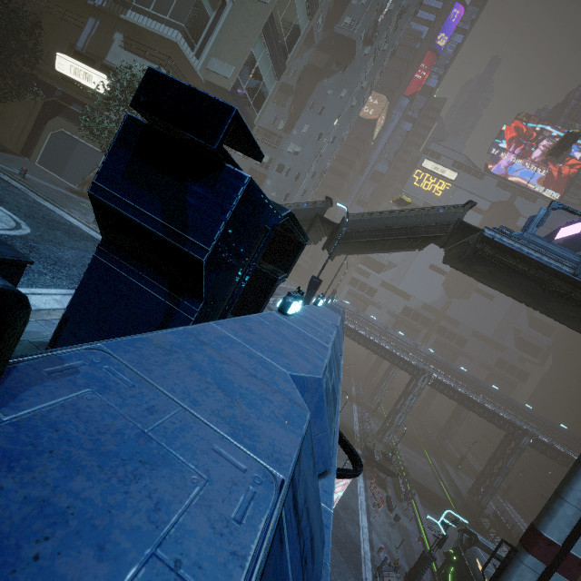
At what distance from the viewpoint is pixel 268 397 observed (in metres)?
1.99

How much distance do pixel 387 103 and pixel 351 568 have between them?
76.8 m

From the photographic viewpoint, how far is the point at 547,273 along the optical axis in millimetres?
14227

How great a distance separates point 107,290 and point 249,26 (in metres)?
26.6

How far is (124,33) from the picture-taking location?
20469mm

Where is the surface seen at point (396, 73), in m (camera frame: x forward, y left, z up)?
(63.62, -23.16, 47.62)

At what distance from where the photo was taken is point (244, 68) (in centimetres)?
2278

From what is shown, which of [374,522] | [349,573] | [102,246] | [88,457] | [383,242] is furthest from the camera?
[374,522]

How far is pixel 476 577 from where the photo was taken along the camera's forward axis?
18.8m

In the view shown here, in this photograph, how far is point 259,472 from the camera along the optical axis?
50.2 inches

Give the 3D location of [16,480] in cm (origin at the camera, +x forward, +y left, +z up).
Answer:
(77, 73, -51)

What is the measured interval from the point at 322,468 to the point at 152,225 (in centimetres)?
315

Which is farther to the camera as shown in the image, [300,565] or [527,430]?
[527,430]

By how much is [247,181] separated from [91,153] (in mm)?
23940

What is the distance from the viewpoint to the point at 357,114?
45625 mm

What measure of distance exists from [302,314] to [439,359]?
5355cm

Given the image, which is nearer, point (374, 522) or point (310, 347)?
point (310, 347)

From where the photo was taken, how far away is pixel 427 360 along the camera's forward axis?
52188mm

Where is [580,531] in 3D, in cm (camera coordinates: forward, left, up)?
(1246, -1244, -1034)

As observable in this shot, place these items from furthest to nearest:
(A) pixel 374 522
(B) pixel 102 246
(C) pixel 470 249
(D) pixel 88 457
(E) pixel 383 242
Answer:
(A) pixel 374 522
(E) pixel 383 242
(C) pixel 470 249
(B) pixel 102 246
(D) pixel 88 457

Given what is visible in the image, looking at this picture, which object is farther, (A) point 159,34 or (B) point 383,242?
(A) point 159,34

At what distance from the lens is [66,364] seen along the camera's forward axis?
1265 mm

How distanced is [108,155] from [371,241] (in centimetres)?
1511
